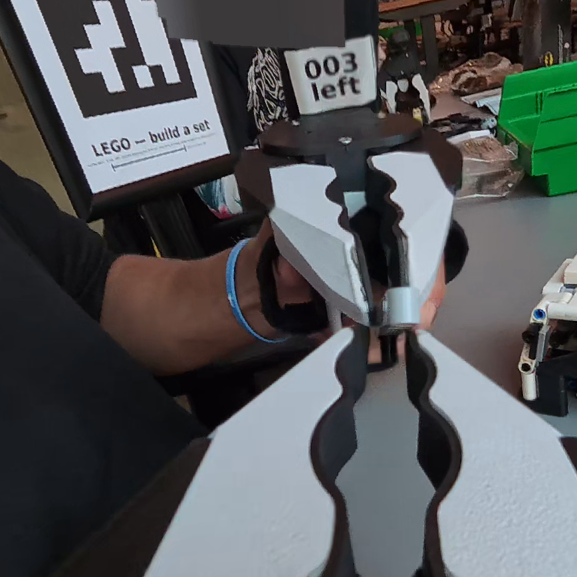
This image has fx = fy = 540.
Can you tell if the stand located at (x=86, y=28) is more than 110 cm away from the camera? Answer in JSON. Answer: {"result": false}
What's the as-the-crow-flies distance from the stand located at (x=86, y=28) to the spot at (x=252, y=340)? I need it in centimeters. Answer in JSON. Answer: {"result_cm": 40.0}
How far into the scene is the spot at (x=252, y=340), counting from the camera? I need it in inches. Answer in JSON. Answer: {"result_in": 15.2}
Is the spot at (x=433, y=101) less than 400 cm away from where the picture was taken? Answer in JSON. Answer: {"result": true}
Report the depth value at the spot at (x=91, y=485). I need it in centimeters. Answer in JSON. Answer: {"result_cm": 27.4}
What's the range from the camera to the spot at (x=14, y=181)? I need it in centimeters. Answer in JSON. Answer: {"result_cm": 41.0}
